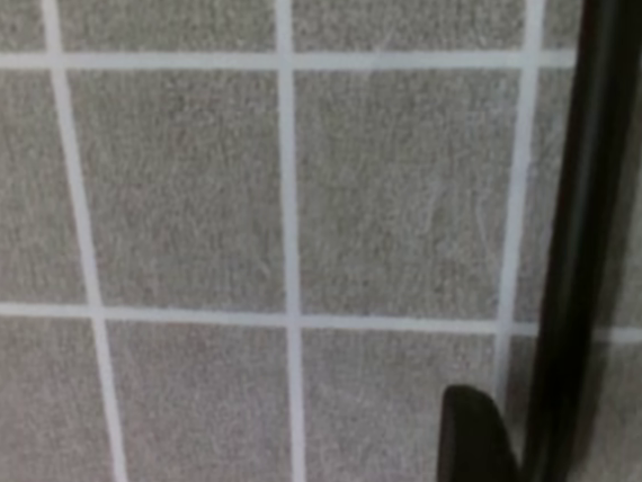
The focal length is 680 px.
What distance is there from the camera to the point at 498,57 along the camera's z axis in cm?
10.8

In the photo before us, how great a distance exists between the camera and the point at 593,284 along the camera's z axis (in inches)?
4.56

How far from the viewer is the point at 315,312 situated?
0.128 metres

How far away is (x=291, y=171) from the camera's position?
0.118 meters

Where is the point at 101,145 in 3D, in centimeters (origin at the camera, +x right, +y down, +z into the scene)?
(-3.8, -1.7, 11.9)

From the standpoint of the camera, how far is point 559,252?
0.115m

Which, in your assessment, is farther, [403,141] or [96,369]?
[96,369]

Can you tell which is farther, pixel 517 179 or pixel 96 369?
pixel 96 369

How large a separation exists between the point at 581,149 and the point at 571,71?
0.012 meters

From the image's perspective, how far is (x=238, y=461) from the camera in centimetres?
14.2

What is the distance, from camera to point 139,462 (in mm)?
145

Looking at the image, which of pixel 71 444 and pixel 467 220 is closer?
pixel 467 220

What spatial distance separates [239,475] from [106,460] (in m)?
0.029

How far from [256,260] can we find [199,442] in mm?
44

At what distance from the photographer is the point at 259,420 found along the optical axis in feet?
0.453

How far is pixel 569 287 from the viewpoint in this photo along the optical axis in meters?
0.116

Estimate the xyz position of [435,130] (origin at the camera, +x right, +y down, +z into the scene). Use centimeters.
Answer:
(1.9, -1.8, 11.3)

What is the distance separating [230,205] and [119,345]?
0.038m

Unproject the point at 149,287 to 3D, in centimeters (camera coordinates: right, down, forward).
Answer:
(-3.2, 0.9, 12.9)
